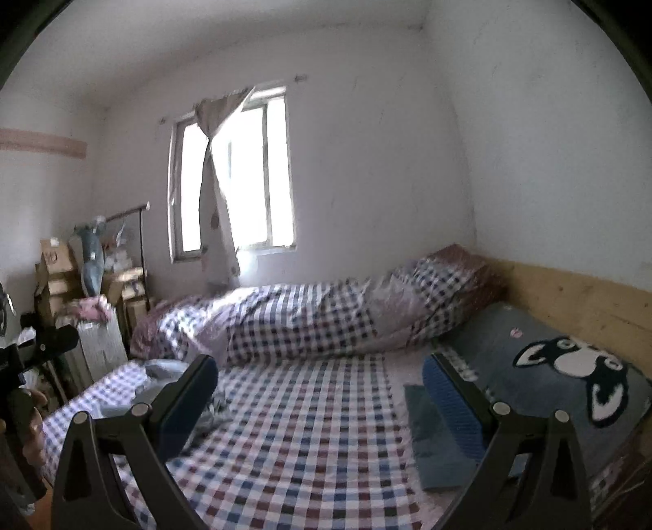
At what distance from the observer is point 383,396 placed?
0.746 meters

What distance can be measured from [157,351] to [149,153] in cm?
159.0

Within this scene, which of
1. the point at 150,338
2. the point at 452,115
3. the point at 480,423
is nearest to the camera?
the point at 480,423

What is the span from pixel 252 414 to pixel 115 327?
1.250 meters

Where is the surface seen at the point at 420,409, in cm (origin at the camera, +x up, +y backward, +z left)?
(-35.0, -59.6, -27.5)

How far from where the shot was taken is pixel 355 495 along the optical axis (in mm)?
379

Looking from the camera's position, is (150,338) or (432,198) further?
(432,198)

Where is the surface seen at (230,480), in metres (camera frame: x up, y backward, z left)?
(-0.441, -0.404, 0.205)

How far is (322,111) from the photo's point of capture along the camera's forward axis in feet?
4.448

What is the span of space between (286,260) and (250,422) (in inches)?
41.24

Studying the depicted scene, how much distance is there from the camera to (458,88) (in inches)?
42.07

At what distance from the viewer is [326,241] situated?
149.0 cm

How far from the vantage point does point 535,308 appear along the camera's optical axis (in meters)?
0.778

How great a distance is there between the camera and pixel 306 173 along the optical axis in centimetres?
143.7

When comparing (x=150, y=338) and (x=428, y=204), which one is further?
(x=428, y=204)

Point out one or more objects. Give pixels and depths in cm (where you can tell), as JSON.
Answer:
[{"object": "cartoon dog", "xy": [570, 366]}, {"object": "rolled checked duvet", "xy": [318, 322], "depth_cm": 105.6}, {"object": "wooden board", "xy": [578, 301]}, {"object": "folded dark grey-green cloth", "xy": [432, 440], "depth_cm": 48.2}, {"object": "bright window", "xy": [231, 184]}, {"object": "clothes rack", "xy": [142, 234]}]

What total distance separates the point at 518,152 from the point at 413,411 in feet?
3.867

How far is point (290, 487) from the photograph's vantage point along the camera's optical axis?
1.328 feet
